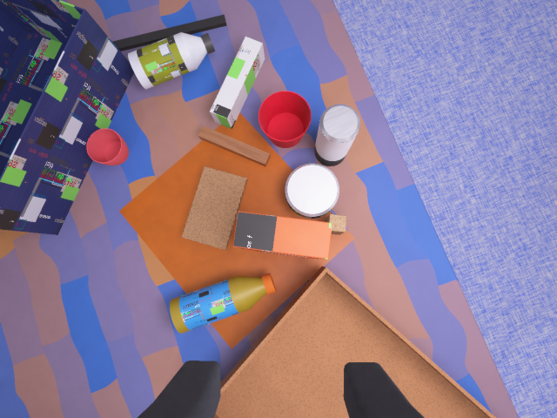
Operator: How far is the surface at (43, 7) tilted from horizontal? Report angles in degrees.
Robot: 90
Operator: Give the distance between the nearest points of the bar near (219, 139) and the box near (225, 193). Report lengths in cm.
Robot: 3.2
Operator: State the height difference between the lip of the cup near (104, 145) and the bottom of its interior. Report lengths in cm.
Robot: 4.0
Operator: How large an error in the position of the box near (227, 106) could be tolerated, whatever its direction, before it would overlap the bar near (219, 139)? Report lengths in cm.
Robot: 1.7
